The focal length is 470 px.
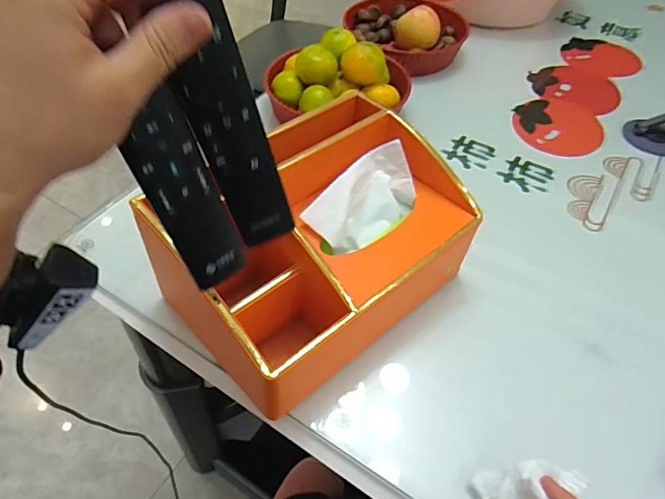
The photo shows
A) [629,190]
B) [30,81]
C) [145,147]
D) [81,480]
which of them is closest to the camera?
[30,81]

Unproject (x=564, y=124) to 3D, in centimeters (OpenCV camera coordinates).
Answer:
(33.5, -18.0, 72.4)

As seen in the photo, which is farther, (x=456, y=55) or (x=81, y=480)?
(x=81, y=480)

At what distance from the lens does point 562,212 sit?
604 millimetres

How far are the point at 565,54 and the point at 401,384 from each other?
0.643m

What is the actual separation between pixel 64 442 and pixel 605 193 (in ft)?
3.831

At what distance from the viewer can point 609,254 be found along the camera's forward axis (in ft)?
1.892

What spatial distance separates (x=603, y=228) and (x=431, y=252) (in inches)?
11.23

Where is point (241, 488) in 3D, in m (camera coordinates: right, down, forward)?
(-0.198, 0.522, 0.970)

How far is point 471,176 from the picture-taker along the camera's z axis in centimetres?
64.0

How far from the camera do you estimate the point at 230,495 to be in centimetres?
95.4

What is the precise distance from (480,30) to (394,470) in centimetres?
77.3

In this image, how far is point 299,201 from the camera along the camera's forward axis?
451 millimetres

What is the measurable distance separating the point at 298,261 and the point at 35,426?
39.00 inches

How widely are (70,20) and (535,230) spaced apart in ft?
1.853

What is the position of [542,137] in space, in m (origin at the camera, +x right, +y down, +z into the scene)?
(0.295, -0.158, 0.701)

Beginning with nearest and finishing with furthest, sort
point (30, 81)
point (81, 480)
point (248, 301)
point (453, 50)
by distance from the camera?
1. point (30, 81)
2. point (248, 301)
3. point (453, 50)
4. point (81, 480)

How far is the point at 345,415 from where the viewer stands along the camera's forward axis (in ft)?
2.132

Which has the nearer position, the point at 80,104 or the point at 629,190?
the point at 80,104

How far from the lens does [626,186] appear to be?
0.634m

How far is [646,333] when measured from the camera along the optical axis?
533 millimetres

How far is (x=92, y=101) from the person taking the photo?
0.195 m

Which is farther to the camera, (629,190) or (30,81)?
(629,190)
